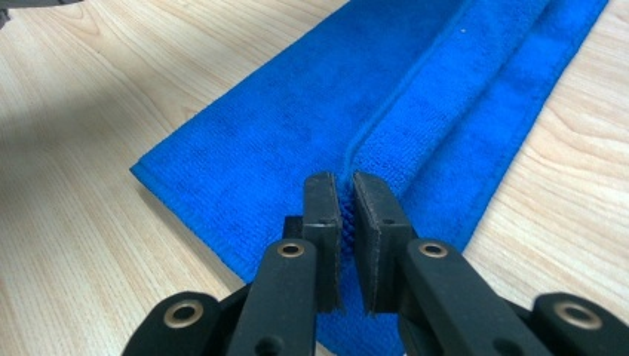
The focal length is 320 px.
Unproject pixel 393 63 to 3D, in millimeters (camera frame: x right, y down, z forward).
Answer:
(49, -70, 198)

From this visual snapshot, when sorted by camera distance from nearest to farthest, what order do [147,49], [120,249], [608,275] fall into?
[608,275]
[120,249]
[147,49]

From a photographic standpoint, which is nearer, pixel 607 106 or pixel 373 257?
pixel 373 257

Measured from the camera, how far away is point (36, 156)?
0.192m

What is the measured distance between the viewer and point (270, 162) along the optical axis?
16.2 centimetres

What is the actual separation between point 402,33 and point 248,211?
158mm

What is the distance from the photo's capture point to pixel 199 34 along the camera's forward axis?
0.247m

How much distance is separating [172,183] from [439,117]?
0.432ft

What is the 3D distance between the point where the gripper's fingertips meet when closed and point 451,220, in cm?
4.6

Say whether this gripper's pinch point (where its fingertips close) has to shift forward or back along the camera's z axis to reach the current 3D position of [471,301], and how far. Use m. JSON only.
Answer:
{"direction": "back", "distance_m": 0.059}

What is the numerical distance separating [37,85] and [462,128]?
289mm

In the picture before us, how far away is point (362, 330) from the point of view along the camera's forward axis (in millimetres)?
96

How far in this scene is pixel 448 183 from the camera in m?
0.137

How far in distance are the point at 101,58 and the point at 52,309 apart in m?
0.188

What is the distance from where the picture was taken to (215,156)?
0.541 ft

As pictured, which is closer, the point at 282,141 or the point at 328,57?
the point at 282,141

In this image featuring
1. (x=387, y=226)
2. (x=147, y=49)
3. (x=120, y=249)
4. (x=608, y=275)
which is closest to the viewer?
(x=387, y=226)

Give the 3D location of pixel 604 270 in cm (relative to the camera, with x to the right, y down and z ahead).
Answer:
(11.1, 3.6, 12.3)

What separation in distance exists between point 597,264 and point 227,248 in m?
0.144

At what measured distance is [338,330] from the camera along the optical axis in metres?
0.096

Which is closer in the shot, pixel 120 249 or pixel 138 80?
pixel 120 249

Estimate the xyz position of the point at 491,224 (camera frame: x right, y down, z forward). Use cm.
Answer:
(7.5, 2.0, 13.6)

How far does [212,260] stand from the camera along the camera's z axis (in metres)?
0.138

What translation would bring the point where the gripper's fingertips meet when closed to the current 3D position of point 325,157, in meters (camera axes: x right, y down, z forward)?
(-0.003, -0.016, 0.050)

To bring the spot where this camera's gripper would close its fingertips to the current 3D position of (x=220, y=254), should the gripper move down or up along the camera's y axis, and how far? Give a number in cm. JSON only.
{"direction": "down", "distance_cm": 2.3}

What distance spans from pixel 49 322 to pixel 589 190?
240 mm

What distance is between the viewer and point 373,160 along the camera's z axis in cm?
13.2
